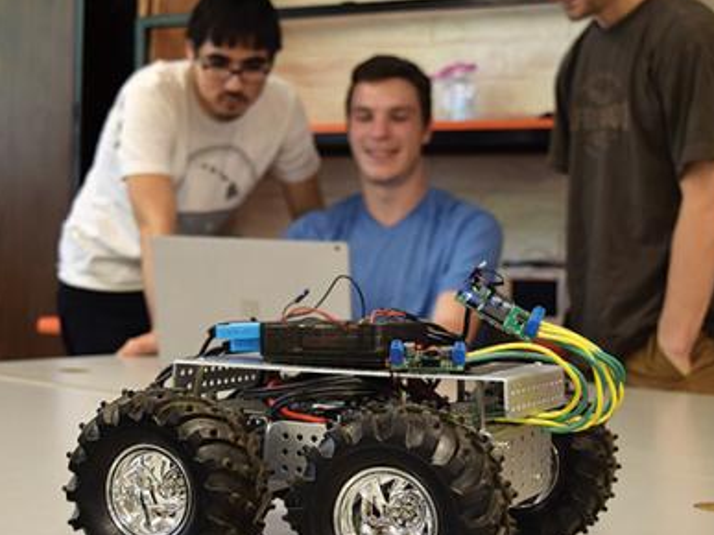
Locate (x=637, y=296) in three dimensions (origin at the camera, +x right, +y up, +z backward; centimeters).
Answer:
(44, -5, -218)

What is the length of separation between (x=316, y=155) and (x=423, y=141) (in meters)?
0.43

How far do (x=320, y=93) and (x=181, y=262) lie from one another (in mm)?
1677

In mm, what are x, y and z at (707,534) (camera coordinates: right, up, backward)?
(264, -201, -1036)

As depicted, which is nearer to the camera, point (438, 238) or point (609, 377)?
point (609, 377)

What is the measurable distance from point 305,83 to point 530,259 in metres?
0.78

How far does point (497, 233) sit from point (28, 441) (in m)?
1.14

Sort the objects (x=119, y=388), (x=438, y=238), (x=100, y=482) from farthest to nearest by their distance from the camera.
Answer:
(x=438, y=238) → (x=119, y=388) → (x=100, y=482)

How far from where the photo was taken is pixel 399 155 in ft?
7.78

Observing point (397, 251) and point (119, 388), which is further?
point (397, 251)

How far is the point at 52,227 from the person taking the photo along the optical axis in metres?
3.48

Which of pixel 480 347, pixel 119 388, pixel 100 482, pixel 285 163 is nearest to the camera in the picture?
pixel 100 482

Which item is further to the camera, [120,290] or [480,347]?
[120,290]

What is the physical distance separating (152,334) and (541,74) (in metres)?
1.27

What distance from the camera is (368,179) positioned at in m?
2.40

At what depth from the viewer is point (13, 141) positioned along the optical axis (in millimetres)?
3542

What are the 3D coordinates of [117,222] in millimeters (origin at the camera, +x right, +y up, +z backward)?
(-475, 90, -2638)

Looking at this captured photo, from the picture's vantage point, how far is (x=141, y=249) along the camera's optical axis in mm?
2580

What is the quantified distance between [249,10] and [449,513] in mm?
1797

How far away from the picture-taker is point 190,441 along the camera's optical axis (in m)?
0.76

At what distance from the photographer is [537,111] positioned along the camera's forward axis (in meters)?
3.19

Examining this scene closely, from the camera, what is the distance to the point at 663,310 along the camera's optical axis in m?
2.12

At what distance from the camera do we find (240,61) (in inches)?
95.5
